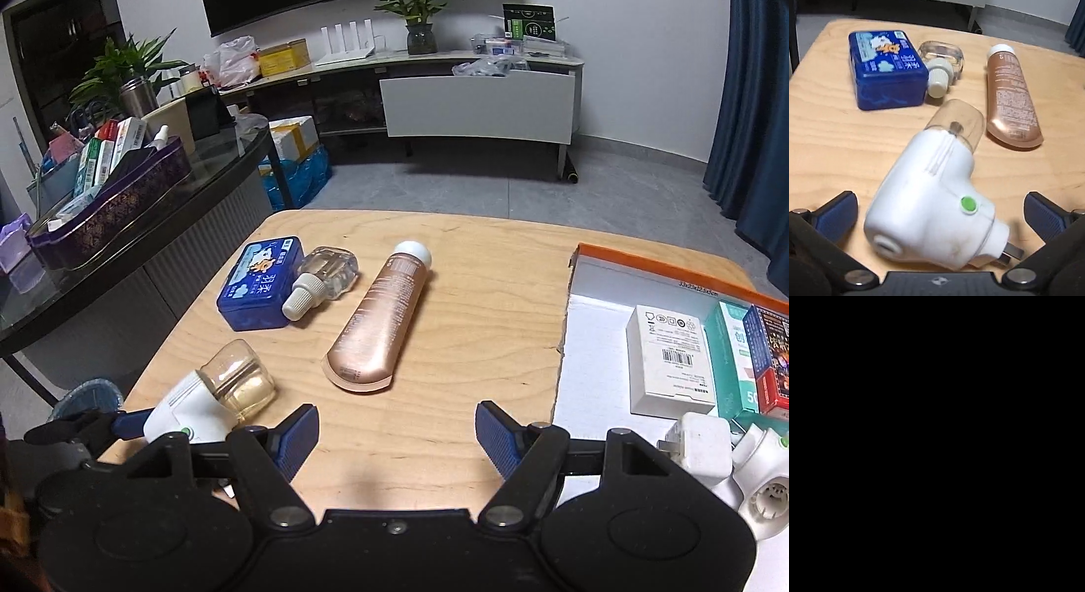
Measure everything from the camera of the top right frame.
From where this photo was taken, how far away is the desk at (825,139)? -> Roughly 196 mm.
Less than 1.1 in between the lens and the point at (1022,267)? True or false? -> False.
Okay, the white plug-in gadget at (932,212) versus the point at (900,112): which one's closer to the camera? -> The white plug-in gadget at (932,212) is in front.
